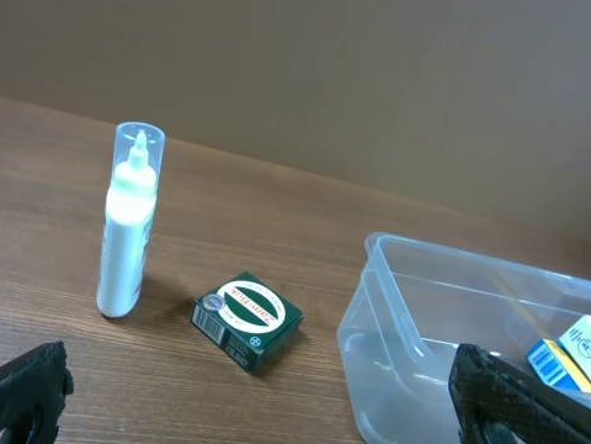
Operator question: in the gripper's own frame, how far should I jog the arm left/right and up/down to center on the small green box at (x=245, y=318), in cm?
left 1.2 cm, down 12.2 cm
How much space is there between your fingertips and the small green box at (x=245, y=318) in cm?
around 20.5 cm
